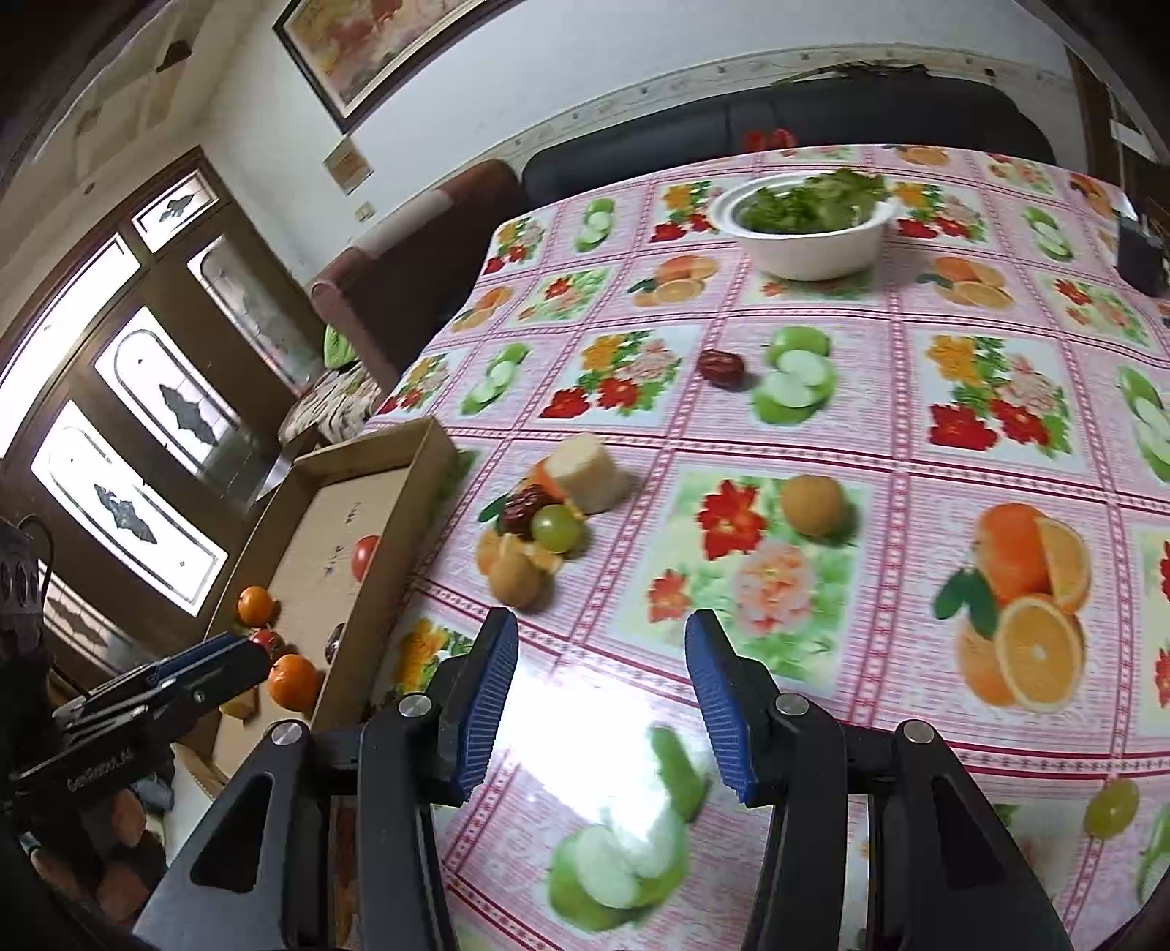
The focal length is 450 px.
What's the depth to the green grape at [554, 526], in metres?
0.221 metres
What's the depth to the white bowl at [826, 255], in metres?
0.239 metres
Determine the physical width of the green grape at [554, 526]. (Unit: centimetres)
2.5 centimetres
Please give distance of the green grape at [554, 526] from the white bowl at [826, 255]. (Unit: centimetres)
24.9 centimetres
